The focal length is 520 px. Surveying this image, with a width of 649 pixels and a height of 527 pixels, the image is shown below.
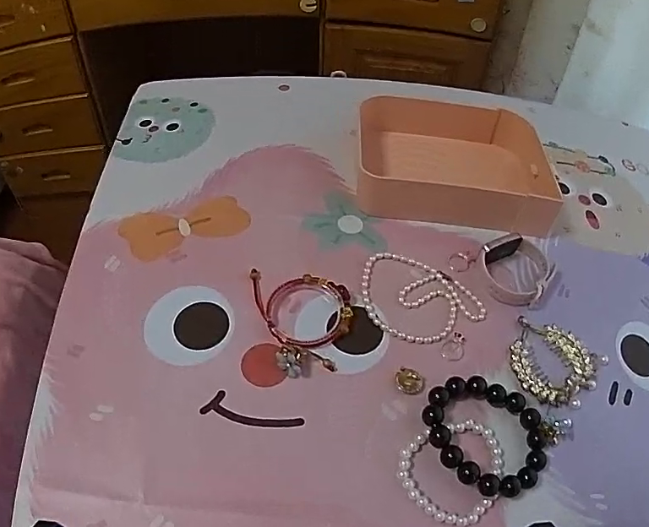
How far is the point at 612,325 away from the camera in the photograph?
396 mm

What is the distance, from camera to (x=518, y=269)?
42.5 cm

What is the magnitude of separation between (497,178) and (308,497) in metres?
0.35

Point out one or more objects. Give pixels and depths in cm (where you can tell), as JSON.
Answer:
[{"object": "pale pink watch", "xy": [516, 268], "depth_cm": 42.5}, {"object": "small gold pendant", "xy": [408, 383], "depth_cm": 34.8}, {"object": "black bead bracelet", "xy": [487, 437]}, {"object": "red cord bracelet", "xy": [305, 319]}, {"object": "gold leaf bracelet", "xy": [554, 361]}, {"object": "pearl necklace", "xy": [419, 302]}]

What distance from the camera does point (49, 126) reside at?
1098mm

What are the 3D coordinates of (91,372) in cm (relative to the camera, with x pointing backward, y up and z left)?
(-34.4, -7.4, 16.9)

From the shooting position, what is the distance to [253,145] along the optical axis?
0.51m

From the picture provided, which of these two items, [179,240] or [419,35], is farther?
[419,35]

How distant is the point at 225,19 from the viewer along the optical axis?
0.96 metres

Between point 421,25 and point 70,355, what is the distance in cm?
88.2

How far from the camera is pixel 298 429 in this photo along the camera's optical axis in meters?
0.33

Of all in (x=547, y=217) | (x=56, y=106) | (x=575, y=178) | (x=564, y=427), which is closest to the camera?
(x=564, y=427)

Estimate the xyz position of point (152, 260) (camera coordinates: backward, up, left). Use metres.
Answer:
(-0.410, 0.006, 0.139)

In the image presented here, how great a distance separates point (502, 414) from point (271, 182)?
0.28 meters

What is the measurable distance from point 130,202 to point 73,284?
0.318 ft

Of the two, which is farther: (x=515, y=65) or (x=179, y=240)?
(x=515, y=65)

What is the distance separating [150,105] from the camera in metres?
0.55

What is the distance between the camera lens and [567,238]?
0.46 m
